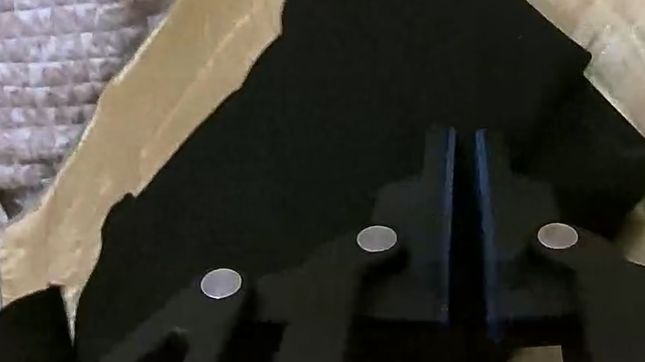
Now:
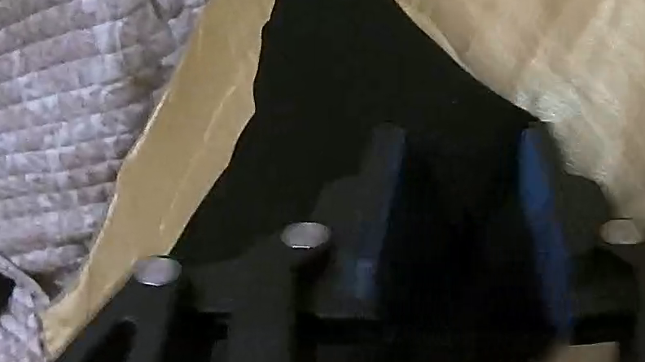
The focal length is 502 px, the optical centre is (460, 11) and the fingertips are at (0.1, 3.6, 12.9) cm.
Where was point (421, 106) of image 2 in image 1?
[477, 37]
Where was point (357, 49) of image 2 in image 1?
out of view
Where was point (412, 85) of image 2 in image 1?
[475, 11]
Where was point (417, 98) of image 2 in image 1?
[474, 29]
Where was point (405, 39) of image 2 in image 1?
out of view
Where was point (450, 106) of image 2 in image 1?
[515, 41]
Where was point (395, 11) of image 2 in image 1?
out of view
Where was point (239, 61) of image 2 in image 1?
out of view
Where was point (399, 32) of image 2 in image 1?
out of view
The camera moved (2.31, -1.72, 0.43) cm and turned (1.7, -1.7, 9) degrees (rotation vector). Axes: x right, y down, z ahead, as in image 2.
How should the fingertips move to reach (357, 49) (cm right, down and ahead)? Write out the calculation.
Same point in image 1: out of view, so can't triangulate
Depth by eye ≈ 16.7 cm
Right of the camera = (x − centre x) × depth ÷ focal length = (357 − 460) × 16.7 ÷ 502 = -3.4 cm
Down from the camera = (y − centre y) × depth ÷ focal length = (49 − 11) × 16.7 ÷ 502 = 1.3 cm
Offset = (right, down, depth) − fingertips = (-3.4, 1.3, 16.7) − (0.1, 3.6, 12.9) = (-3.5, -2.3, 3.8) cm
Between the fingers? no
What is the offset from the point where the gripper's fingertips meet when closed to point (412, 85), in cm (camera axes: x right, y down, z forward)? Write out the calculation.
Same point in image 1: (475, 11)
Lens distortion: small
Without the rotation = (475, 11) rotated by (-1.7, 1.7, -9) degrees = (491, 22)
Parallax in x = 491 − 412 = 79 px
Pixels from centre = 491 − 460 = 31 px
Depth = (focal length × move right − pixels from centre × move ahead) ÷ parallax = (502 × 2.31 − 31 × 0.43) ÷ 79 = (1159.62 − 13.33) ÷ 79 = 1146.29 ÷ 79 = 14.5 cm
Right of the camera = (x − centre x) × depth ÷ focal length = (412 − 460) × 14.5 ÷ 502 = -1.4 cm
Down from the camera = (y − centre y) × depth ÷ focal length = (85 − 11) × 14.5 ÷ 502 = 2.1 cm
Offset = (right, down, depth) − fingertips = (-1.4, 2.1, 14.5) − (0.1, 3.6, 12.9) = (-1.5, -1.5, 1.6) cm
Between the fingers? no
